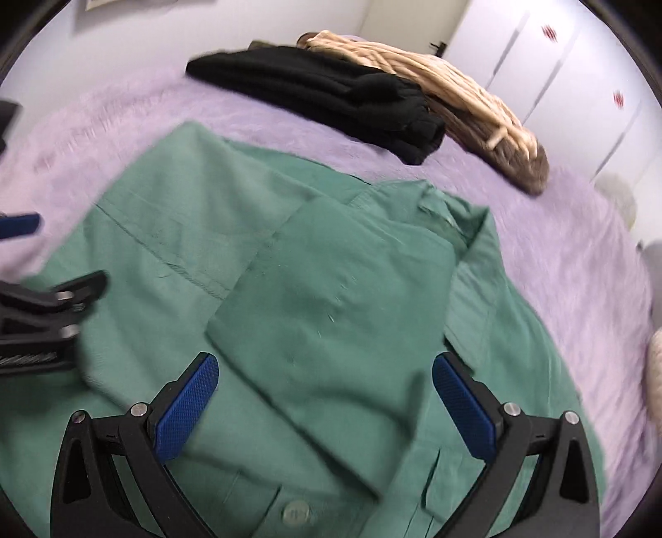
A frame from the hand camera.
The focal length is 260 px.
Input: At what distance from the camera does the point at x=277, y=399 appear? Give it in inches. A rough figure will do.
Output: Seen from the camera, the point at x=277, y=399 lies at a depth of 4 inches.
Input: Find out if the point at x=251, y=311 is farther than 10 inches from the camera
Output: No
Input: distance from camera to the point at x=435, y=204? Give it in inches. A rough figure will do.
Output: From the lens, the point at x=435, y=204 is about 8 inches away.
